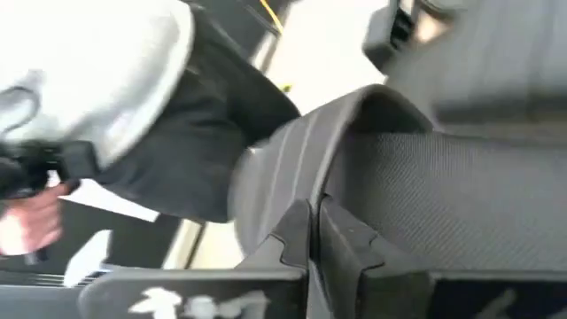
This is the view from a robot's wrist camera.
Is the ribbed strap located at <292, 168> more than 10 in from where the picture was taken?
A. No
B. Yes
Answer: A.
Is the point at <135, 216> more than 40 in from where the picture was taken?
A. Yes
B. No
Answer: A.
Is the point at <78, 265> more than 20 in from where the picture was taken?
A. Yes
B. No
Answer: A.
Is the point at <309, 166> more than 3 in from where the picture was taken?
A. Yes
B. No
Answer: A.
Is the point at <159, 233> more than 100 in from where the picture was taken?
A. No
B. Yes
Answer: A.
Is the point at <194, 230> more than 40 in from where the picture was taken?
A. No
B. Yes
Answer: B.
